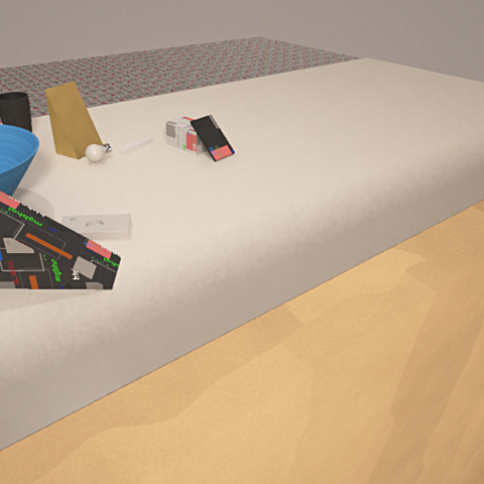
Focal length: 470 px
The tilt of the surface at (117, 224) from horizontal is 0°.
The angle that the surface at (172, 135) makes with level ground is 90°.
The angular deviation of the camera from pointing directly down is 58°.
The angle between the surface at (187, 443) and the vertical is 90°.
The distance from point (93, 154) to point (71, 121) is 2.8 inches.
